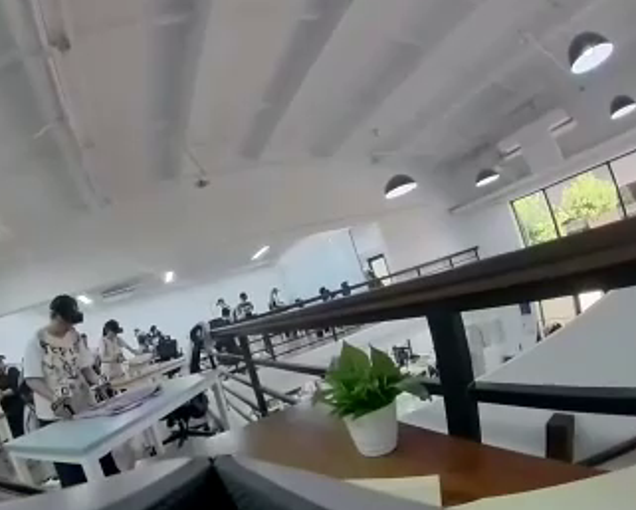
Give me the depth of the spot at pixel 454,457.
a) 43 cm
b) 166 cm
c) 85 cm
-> a)
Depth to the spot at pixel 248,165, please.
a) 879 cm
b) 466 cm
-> b)
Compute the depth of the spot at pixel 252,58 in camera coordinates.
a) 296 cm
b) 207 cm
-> a)
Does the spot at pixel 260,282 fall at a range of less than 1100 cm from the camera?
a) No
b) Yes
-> b)
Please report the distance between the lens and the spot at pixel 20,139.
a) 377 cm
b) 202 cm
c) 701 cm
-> b)
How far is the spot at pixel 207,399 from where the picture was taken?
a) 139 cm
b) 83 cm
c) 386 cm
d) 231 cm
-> d)
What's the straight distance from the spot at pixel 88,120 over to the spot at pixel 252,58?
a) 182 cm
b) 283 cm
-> a)
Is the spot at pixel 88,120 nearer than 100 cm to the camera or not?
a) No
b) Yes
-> a)
